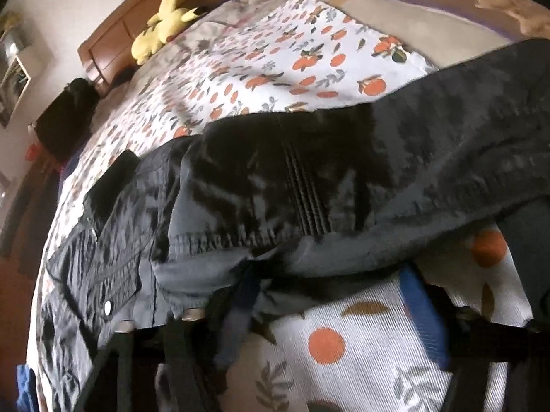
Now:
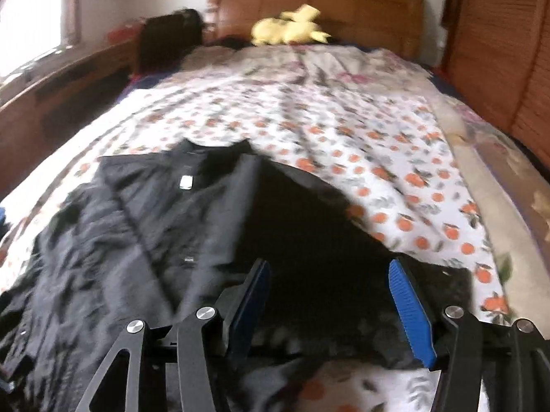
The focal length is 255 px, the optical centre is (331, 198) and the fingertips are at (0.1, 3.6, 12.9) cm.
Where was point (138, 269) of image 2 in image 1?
[81, 348]
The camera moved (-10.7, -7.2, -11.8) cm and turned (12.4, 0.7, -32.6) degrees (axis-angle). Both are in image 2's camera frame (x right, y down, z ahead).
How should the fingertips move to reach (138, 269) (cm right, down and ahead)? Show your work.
Match in image 1: (81, 348)
Lens distortion: too large to triangulate
Estimated depth ≈ 22.9 cm
Right of the camera ≈ -23.1 cm
Down from the camera ≈ 8.5 cm
Offset = (right, down, depth) − fingertips = (-23.1, 8.5, 22.9) − (0.1, 3.6, 12.9) = (-23.2, 4.9, 10.0) cm
Between the fingers? no
